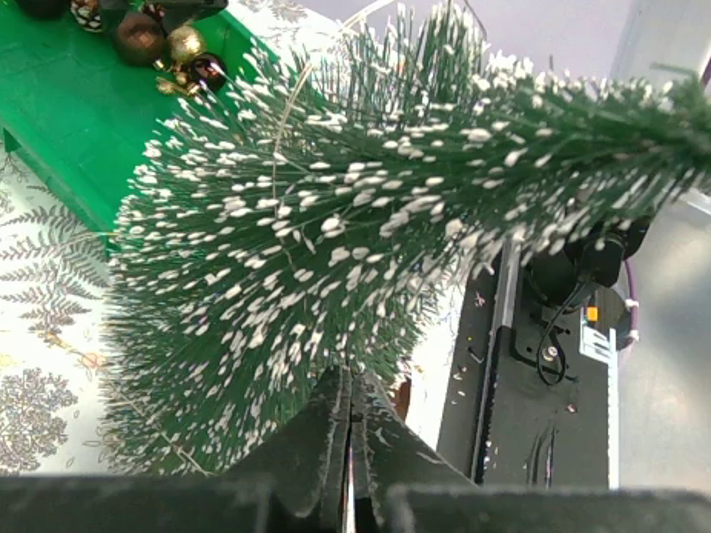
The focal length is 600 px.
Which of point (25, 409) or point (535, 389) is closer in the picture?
point (25, 409)

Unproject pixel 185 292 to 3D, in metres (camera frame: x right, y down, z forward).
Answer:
(-0.050, 0.008, 0.175)

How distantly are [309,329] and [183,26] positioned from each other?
52.1 cm

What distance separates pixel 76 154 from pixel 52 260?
10.7cm

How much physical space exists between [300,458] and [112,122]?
528 mm

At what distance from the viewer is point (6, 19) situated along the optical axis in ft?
1.870

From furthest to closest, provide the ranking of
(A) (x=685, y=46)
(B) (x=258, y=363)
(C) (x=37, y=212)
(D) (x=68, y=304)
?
(C) (x=37, y=212)
(D) (x=68, y=304)
(A) (x=685, y=46)
(B) (x=258, y=363)

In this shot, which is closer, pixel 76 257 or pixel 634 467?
pixel 76 257

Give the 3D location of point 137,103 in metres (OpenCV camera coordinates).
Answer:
(-0.203, -0.151, 0.566)

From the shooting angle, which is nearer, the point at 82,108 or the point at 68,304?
the point at 68,304

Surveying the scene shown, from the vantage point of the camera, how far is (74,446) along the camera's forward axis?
38.6 cm

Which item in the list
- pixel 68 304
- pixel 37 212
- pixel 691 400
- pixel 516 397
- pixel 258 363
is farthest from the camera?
pixel 691 400

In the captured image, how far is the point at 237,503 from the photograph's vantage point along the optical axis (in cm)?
3.6

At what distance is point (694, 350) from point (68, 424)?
0.616 m

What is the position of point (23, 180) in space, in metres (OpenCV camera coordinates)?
(-0.267, -0.069, 0.484)

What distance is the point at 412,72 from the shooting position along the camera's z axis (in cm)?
13.3

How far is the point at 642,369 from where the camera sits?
600mm

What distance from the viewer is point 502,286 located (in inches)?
23.86

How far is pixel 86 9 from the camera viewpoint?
579 millimetres

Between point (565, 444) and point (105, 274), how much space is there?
1.341 feet

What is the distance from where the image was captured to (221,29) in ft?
1.940

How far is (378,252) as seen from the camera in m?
0.146

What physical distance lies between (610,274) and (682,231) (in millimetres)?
303
